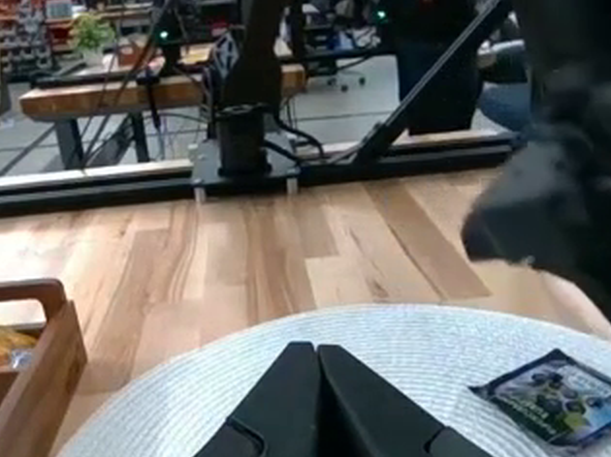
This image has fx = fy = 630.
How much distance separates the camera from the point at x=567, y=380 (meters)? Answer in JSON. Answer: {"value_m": 0.368}
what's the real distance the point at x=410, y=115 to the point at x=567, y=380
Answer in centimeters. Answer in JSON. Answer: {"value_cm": 46.1}
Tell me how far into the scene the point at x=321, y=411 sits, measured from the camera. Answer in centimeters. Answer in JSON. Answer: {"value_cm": 8.1}
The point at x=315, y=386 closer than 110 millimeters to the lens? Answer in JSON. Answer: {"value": true}
